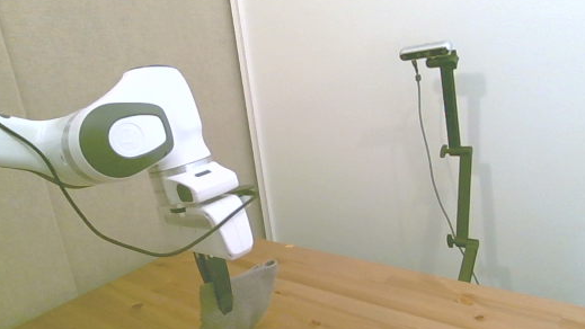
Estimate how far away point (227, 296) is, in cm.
63.1
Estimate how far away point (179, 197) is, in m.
0.555
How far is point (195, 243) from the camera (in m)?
0.606
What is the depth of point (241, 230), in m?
0.543
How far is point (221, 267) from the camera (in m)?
0.616
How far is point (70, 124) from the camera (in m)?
0.496
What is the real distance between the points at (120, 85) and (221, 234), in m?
0.216
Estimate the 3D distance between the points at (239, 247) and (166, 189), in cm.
12.1
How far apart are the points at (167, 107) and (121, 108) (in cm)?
6.6
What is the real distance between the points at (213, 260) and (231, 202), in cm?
10.8
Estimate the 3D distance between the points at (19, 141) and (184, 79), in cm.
20.8
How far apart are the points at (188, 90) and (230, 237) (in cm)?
19.7
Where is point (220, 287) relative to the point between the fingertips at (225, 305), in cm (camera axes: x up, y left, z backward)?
3.1, 0.5, 2.1
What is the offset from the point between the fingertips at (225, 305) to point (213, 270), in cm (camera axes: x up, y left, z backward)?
5.7, 1.3, 3.3
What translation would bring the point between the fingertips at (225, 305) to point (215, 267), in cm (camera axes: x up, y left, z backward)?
6.1, 1.0, 3.1
